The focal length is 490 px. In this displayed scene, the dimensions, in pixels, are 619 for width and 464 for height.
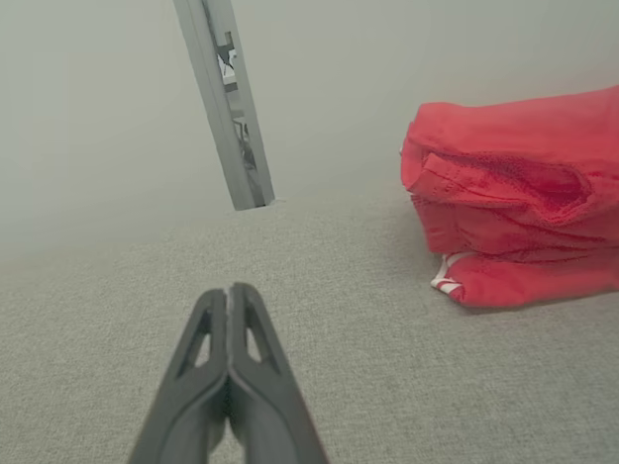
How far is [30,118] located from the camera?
0.703 metres

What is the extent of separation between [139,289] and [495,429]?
260 mm

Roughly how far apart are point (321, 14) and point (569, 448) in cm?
61.5

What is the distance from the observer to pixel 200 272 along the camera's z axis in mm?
371

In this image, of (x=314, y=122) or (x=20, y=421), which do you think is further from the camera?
(x=314, y=122)

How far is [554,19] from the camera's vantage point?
2.331 feet

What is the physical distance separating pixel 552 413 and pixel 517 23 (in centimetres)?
62.4

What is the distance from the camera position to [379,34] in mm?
701

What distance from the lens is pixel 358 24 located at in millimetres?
692

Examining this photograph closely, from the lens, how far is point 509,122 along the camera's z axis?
311 mm

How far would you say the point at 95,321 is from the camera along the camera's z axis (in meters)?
0.331

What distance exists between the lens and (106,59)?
0.677 m

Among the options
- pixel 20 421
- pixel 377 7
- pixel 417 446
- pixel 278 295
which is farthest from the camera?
pixel 377 7

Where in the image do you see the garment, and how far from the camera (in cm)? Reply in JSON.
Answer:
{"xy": [579, 189], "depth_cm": 26.7}

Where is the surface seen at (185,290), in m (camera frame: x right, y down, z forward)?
(-0.091, 0.043, 0.348)

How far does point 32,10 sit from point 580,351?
0.740 meters

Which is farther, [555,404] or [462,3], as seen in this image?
[462,3]

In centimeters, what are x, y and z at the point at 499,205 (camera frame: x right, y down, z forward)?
(9.7, -1.3, 27.5)
